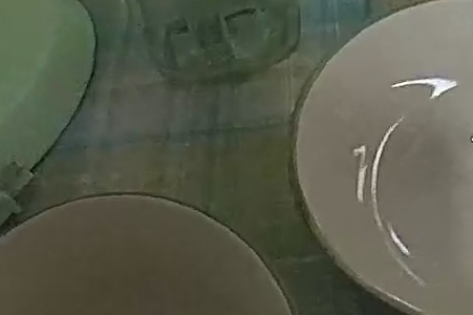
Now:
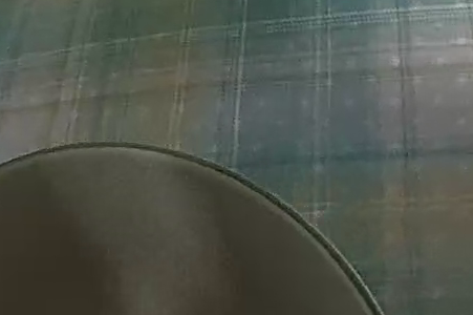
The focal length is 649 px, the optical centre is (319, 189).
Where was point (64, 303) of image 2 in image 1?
out of view
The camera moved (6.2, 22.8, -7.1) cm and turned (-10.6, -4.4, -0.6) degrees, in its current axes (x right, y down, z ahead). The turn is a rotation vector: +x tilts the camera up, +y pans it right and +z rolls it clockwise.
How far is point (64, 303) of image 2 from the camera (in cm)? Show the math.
Same point in image 1: out of view, so can't triangulate
Depth: about 13.9 cm
